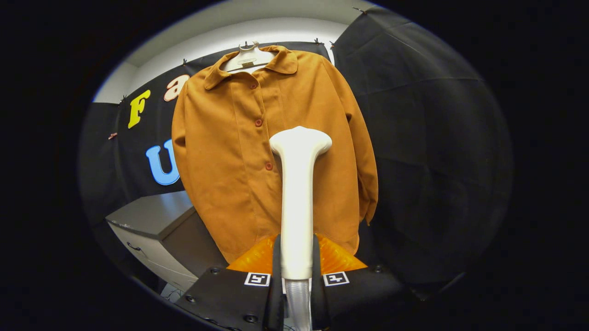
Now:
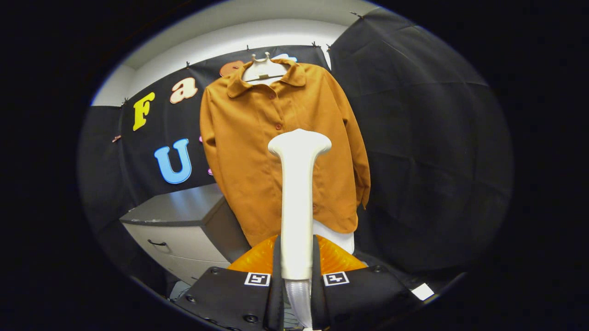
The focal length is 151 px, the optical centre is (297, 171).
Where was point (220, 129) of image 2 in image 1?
[191, 127]
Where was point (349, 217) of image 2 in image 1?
[349, 240]
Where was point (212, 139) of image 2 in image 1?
[182, 139]
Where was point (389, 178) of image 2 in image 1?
[398, 188]
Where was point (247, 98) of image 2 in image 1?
[224, 89]
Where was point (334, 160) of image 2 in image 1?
[332, 170]
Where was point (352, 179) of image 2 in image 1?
[356, 192]
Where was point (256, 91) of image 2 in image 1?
[235, 80]
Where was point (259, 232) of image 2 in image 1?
[235, 251]
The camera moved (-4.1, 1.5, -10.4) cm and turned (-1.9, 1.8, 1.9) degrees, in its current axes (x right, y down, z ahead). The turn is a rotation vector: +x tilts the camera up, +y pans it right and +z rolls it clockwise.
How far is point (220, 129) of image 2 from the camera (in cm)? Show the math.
Match in image 1: (191, 127)
Lens distortion: too large to triangulate
Depth ≈ 36.2 cm
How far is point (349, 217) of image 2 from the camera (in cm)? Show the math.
Match in image 1: (349, 240)
Lens distortion: too large to triangulate
Depth ≈ 43.9 cm
